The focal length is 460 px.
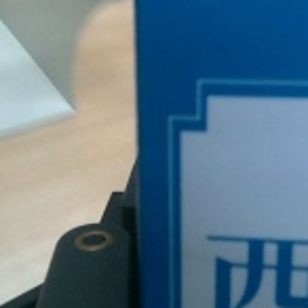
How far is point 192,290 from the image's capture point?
6.1 cm

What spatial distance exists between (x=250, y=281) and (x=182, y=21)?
3.4cm

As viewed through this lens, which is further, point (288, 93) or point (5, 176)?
point (5, 176)

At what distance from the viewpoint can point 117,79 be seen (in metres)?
0.44

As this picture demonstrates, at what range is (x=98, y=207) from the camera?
339 millimetres

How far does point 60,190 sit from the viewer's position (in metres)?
0.33

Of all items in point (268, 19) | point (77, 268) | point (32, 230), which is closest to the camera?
point (268, 19)

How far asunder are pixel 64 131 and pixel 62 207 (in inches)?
2.78

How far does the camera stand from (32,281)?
11.27 inches

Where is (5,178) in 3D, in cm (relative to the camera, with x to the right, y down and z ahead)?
(-9.9, 1.6, 32.2)

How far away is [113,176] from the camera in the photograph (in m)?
0.36

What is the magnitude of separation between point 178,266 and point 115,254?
0.02 metres

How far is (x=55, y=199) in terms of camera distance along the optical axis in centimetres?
32.8

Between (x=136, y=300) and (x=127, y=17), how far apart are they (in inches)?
18.69

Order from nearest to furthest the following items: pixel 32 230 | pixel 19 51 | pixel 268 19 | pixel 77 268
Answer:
pixel 268 19 < pixel 77 268 < pixel 32 230 < pixel 19 51

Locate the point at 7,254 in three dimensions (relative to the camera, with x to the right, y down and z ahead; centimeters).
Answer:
(-8.8, 6.1, 29.0)

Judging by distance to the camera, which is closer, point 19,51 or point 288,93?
point 288,93

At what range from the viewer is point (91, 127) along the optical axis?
0.39 meters

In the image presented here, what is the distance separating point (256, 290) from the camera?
0.06 m

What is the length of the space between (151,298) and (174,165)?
1.9 cm

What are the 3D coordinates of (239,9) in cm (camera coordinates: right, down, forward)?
(1.0, -1.6, 5.1)

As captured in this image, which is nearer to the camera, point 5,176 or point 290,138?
point 290,138
